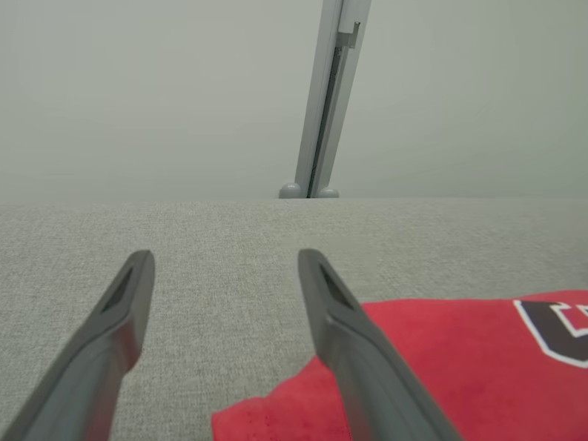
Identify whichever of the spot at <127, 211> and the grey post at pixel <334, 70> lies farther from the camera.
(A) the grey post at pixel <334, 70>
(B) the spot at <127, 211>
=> (A) the grey post at pixel <334, 70>
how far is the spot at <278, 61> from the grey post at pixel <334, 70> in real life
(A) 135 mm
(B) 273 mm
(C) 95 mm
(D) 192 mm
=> (C) 95 mm
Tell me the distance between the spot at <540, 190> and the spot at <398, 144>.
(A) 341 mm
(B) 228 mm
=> (A) 341 mm
